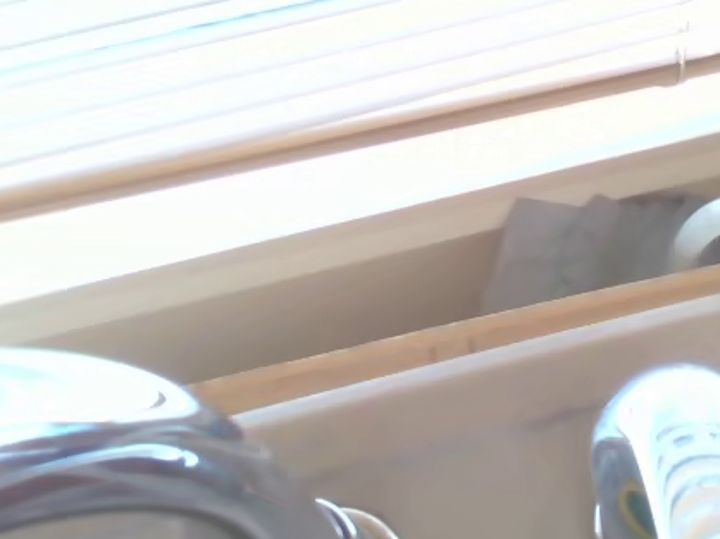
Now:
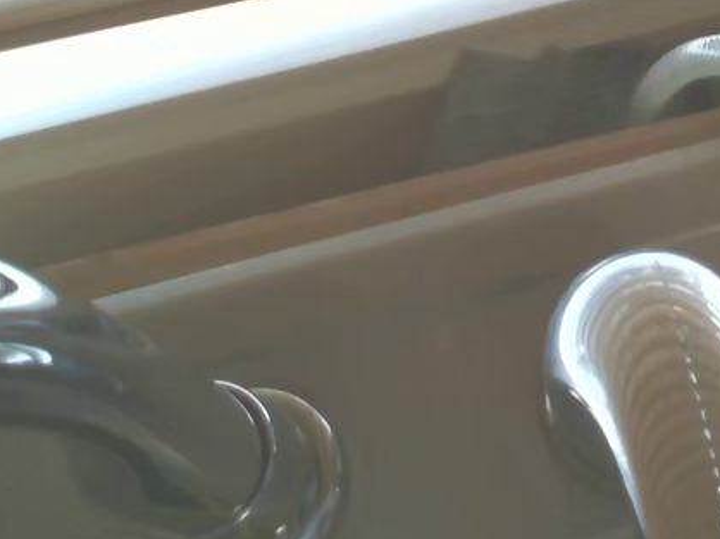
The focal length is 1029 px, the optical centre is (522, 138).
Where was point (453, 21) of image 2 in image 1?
[511, 174]
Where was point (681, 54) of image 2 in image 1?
[714, 208]
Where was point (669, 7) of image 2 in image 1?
[706, 162]
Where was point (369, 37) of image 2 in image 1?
[436, 187]
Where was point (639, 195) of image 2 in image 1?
[679, 336]
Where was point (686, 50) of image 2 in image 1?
[719, 206]
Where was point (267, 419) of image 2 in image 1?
[353, 533]
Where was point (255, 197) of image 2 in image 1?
[327, 331]
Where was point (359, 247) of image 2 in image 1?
[430, 379]
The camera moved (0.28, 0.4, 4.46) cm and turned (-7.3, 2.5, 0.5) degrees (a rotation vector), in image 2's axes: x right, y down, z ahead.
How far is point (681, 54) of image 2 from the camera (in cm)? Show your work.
Match in image 1: (714, 208)
Lens distortion: small
With the camera's turn undone = (714, 208) rotated by (7.3, -2.5, -0.5) degrees = (668, 75)
Shift in y = 75 − 54 = 21 px
Pixels from centre = 75 − 138 = -63 px
Depth = (focal length × move down − pixels from centre × move ahead) ÷ shift = (1029 × 0.4 − (-63) × 4.46) ÷ 21 = (411.6 − (-280.98)) ÷ 21 = 692.58 ÷ 21 = 33.0 cm
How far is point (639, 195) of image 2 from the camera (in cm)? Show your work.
Match in image 1: (679, 336)
Lens distortion: small
With the camera's turn undone = (679, 336) rotated by (7.3, -2.5, -0.5) degrees = (632, 201)
Shift in x = 632 − 639 = -7 px, too small to triangulate
Depth ≈ 29.3 cm
